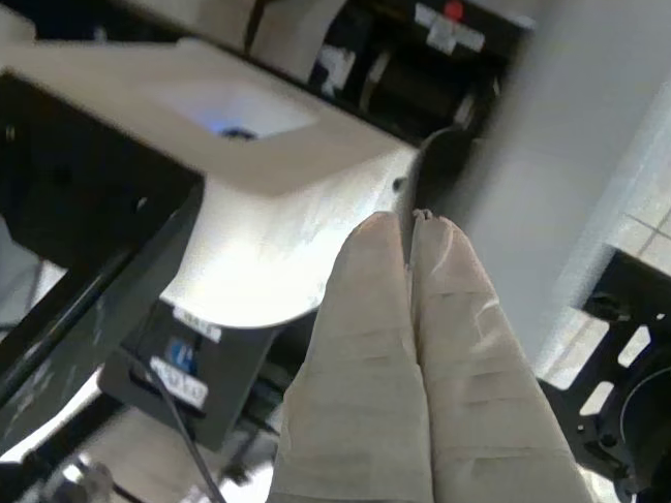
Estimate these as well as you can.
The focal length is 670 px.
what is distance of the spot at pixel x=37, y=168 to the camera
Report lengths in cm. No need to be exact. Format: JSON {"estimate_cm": 25}
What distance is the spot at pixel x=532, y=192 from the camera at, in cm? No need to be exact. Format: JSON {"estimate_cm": 15}
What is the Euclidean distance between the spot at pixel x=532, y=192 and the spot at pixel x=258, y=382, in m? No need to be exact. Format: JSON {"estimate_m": 0.41}
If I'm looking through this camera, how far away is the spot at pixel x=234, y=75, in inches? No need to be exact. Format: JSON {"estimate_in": 17}
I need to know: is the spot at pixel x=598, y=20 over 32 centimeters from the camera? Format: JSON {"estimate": false}
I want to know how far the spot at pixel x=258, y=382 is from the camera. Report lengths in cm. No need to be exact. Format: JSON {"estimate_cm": 52}
